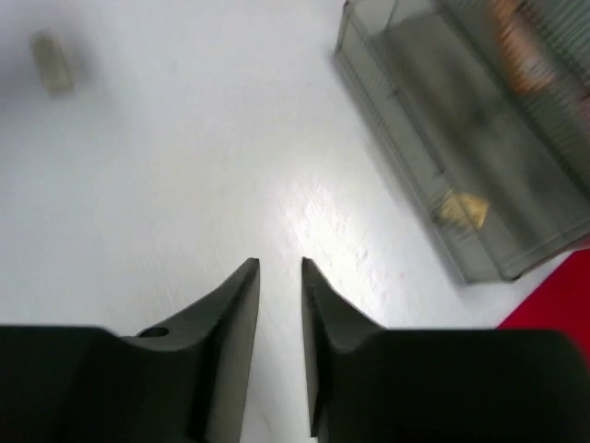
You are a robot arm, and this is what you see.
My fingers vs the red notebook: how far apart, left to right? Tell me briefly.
My estimate is 214 mm to the right.
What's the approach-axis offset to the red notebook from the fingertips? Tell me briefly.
That'd be 49 mm.
